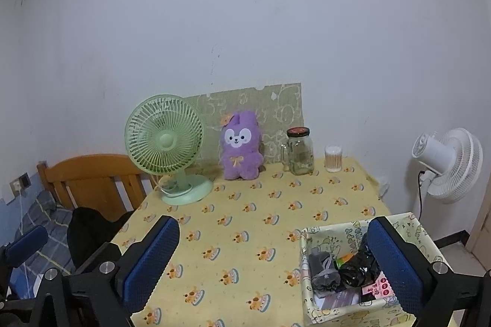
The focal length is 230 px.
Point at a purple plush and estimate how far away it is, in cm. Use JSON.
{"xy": [242, 159], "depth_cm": 72.1}
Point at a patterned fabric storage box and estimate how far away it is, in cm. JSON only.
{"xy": [368, 317], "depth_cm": 20.2}
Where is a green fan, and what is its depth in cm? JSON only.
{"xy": [163, 129], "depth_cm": 52.0}
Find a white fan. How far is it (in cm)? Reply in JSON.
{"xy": [451, 157], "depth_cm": 62.6}
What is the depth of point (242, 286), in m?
0.35
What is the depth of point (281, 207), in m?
0.57
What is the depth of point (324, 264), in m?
0.28
